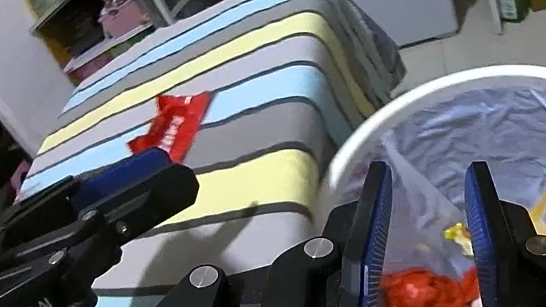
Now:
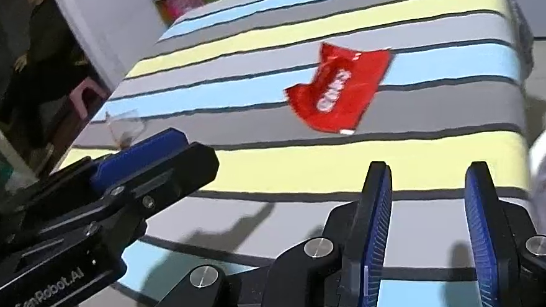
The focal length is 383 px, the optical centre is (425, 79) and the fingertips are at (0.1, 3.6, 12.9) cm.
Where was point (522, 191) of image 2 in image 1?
[298, 206]
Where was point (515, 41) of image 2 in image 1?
[328, 57]
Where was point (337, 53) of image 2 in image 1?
[170, 102]
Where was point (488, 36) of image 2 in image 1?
[292, 60]
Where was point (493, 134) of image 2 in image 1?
[276, 154]
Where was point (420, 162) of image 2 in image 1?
[222, 189]
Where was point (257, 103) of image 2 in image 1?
[121, 158]
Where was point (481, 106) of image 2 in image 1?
[272, 128]
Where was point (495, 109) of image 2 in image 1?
[283, 129]
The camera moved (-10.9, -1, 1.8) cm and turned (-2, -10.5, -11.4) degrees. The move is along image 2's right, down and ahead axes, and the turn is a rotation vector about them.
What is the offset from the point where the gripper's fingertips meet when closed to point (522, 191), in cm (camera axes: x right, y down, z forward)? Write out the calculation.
Match in image 1: (298, 206)
Lens distortion: too large to triangulate
Estimated depth ≈ 21.2 cm
Right of the camera ≈ 5.7 cm
Down from the camera ≈ 6.6 cm
From the fingertips = (right, down, depth) - fingertips = (5.7, 6.6, 21.2) - (0.1, 3.6, 12.9) = (5.6, 3.0, 8.3) cm
Would the fingertips close on that exact spot? no
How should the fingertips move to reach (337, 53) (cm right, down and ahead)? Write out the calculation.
Match in image 1: (170, 102)
Lens distortion: too large to triangulate
Estimated depth ≈ 34.3 cm
Right of the camera = (x - centre x) · depth / focal length = (337 - 425) · 34.3 / 383 = -7.9 cm
Down from the camera = (y - centre y) · depth / focal length = (53 - 79) · 34.3 / 383 = -2.3 cm
From the fingertips = (right, down, depth) - fingertips = (-7.9, -2.3, 34.3) - (0.1, 3.6, 12.9) = (-8.0, -5.9, 21.4) cm
Would the fingertips close on that exact spot? no
